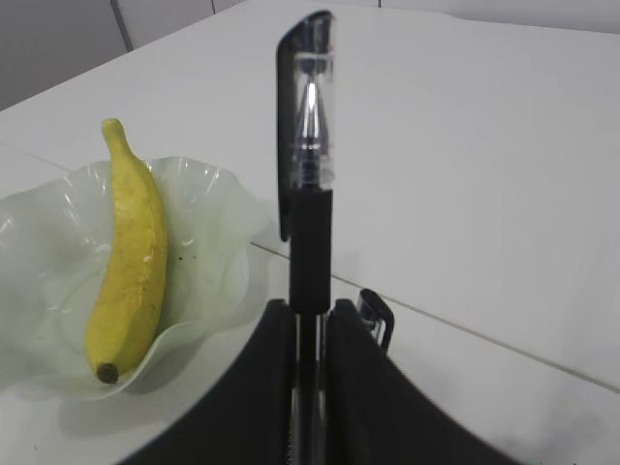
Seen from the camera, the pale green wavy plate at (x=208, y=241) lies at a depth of 37.2 centimeters.
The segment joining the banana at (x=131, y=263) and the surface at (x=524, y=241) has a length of 28.3 centimeters.
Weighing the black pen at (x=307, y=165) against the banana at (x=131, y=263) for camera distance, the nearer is the black pen.
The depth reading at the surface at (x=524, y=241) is 35.5 centimeters.
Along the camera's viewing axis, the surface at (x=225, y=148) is 50.9 centimeters out.
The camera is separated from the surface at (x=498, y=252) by 34.9 centimeters.
